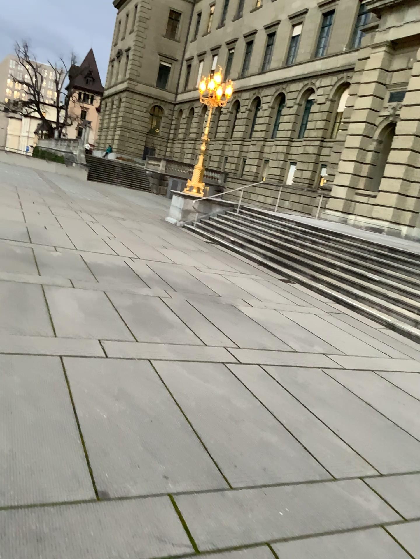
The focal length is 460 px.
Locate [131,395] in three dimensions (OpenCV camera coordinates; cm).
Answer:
(-56, 88, 335)

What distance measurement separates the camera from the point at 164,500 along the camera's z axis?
235 cm

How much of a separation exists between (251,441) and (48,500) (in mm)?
1395

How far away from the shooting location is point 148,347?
14.4 feet

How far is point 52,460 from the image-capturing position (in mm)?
2453

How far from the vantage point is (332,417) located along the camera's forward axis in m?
3.78

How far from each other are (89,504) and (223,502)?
688 mm

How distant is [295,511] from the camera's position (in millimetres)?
2498

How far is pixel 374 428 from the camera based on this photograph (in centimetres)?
377

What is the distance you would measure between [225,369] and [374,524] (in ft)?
6.48

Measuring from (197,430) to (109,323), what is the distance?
1.97 meters

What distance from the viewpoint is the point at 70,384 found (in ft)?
10.8

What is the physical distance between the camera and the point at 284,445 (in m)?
3.15

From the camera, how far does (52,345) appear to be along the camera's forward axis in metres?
3.89

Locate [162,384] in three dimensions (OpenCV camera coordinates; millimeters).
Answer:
(-374, 876, 3662)

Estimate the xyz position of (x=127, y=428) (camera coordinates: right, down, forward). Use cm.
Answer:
(-52, 97, 291)

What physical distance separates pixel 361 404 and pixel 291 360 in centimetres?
92
